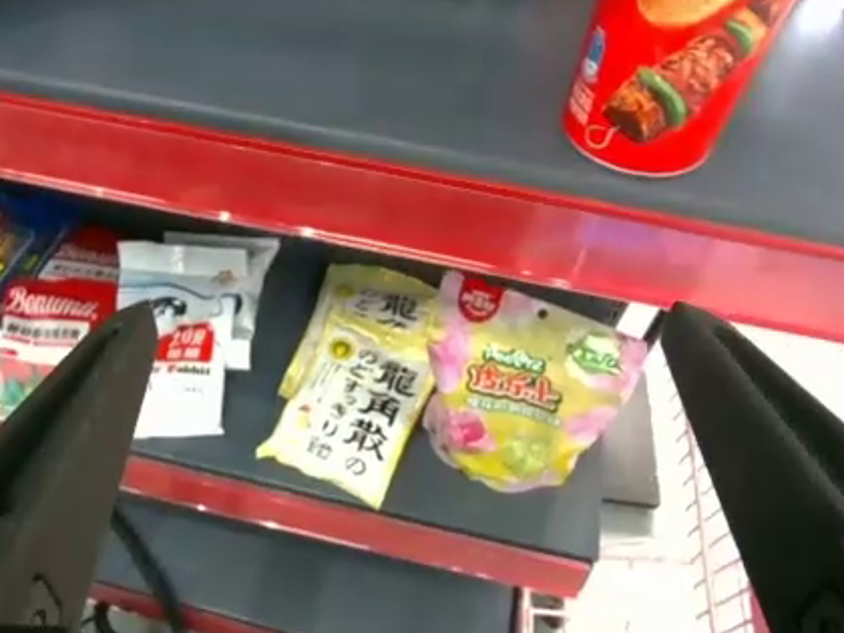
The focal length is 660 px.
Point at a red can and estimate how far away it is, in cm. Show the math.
Position in the image: (676, 45)
Edge pixels: (586, 42), (744, 88)
Span in the image = √((744 - 586)² + (88 - 42)²) = 165 px
Physical span ≈ 6.1 cm
Depth = focal length · physical span / span in the image = 660 · 6.1 / 165 = 24.4 cm
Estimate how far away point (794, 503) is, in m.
0.09
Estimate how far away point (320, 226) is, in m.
0.30
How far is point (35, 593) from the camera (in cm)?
7.8
